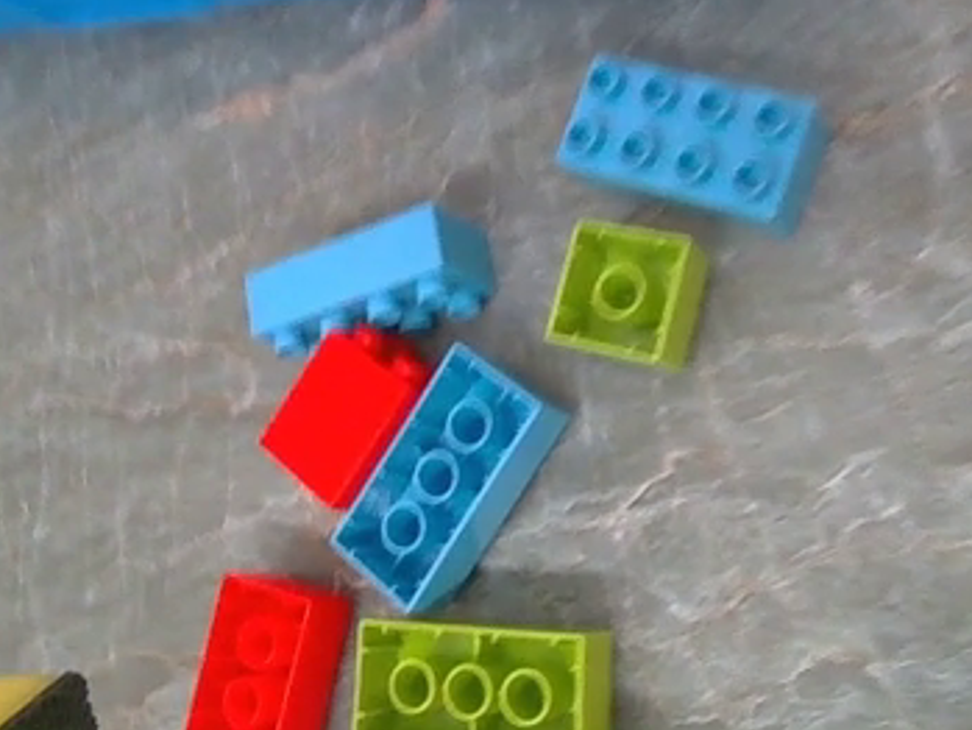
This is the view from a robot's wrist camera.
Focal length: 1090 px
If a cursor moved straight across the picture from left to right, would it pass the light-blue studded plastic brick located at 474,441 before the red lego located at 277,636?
no

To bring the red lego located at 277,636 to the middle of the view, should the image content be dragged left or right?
right

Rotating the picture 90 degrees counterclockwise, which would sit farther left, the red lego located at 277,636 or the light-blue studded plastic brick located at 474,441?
the light-blue studded plastic brick

